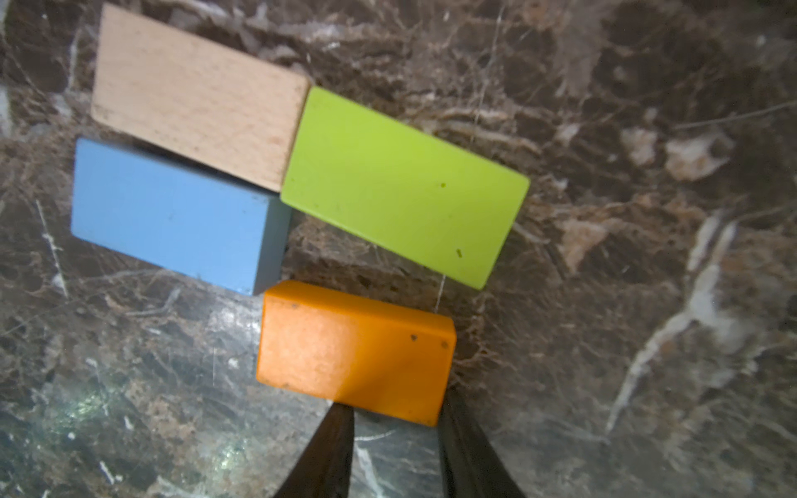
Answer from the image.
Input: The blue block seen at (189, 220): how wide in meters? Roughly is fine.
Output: 0.03 m
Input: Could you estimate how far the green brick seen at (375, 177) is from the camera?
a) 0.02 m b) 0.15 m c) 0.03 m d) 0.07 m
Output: d) 0.07 m
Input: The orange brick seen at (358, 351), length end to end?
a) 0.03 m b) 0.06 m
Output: b) 0.06 m
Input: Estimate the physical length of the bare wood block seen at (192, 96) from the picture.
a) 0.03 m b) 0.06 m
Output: b) 0.06 m
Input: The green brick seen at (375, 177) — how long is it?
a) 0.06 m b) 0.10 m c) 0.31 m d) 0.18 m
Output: a) 0.06 m
